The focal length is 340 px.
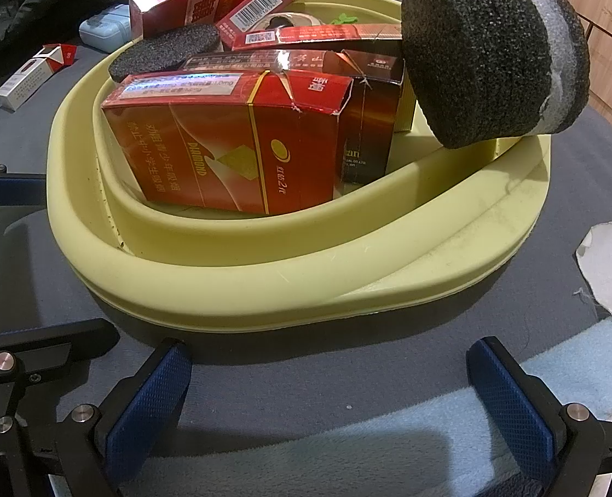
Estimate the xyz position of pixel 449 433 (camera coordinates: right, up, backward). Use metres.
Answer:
(0.048, -0.063, -0.096)

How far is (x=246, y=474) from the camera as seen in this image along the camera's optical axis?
0.092 meters

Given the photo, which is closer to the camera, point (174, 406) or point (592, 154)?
point (174, 406)

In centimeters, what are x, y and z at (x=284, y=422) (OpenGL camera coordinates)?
(-0.8, -5.9, -10.4)

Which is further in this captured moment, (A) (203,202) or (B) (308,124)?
(A) (203,202)

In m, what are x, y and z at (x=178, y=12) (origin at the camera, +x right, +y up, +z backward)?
(-0.079, 0.141, -0.159)

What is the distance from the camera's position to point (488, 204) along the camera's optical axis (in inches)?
3.59

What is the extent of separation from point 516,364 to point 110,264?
0.127 metres

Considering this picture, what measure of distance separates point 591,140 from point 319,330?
0.271m

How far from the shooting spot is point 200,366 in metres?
0.116

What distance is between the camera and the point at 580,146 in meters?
0.191

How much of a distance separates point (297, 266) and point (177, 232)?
0.157 ft

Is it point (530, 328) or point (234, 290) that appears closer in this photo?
point (234, 290)

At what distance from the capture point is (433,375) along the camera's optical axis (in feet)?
0.368

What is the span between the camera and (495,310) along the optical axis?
0.126 metres

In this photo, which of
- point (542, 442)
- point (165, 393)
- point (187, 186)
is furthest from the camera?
point (187, 186)

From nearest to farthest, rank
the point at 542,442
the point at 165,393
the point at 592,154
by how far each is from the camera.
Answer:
the point at 542,442 → the point at 165,393 → the point at 592,154

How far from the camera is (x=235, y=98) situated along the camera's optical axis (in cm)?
9.7

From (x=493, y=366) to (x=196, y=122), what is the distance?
0.418 feet

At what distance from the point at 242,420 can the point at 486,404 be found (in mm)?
83

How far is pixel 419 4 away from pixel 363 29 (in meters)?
0.040

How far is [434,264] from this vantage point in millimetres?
84

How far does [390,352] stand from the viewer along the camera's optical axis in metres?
0.118
